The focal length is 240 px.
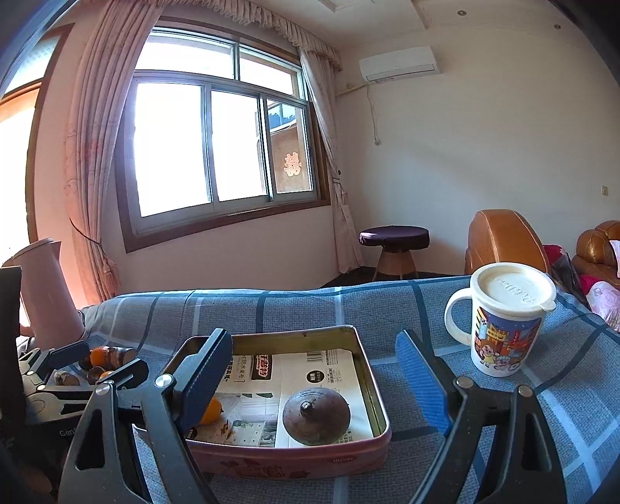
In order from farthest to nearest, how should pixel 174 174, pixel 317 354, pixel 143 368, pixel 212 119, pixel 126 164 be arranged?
pixel 212 119 > pixel 174 174 > pixel 126 164 > pixel 317 354 > pixel 143 368

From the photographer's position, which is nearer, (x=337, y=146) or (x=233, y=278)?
(x=233, y=278)

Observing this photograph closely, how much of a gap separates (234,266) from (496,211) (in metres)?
1.624

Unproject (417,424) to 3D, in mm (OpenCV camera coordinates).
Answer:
(91, 137, 159)

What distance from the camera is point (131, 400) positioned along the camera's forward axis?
0.059m

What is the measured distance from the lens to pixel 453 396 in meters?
0.065

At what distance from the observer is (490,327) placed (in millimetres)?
169

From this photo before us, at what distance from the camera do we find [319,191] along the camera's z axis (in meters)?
2.228

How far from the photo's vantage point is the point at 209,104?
1218 mm

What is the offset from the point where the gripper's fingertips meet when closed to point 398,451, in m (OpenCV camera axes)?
(0.067, 0.110, 0.008)

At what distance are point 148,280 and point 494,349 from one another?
1.349 metres

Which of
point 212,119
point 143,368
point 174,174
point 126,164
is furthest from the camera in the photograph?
point 212,119

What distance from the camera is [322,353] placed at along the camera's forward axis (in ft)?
0.877

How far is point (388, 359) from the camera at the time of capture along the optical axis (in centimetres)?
25.3

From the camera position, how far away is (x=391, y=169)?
2147 millimetres

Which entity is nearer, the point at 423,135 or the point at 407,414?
the point at 407,414

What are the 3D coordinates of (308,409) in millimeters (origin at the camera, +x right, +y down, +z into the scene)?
(-3, 99, 145)

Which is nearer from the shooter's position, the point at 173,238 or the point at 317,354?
the point at 317,354

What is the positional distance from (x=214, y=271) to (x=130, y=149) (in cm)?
90.1

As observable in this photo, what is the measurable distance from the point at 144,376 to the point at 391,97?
2.659 meters

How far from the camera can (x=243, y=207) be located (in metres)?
1.589

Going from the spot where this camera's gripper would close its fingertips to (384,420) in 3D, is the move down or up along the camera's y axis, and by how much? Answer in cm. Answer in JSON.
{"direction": "down", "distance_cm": 6.8}

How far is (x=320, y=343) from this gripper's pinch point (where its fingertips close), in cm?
14.5

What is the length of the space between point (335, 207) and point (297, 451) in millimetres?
2328

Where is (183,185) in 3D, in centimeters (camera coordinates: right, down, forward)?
(-78.1, -49.9, 123.6)

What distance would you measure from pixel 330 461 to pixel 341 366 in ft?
0.453

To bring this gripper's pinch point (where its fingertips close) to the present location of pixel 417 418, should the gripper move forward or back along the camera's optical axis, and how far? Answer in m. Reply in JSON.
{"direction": "forward", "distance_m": 0.037}
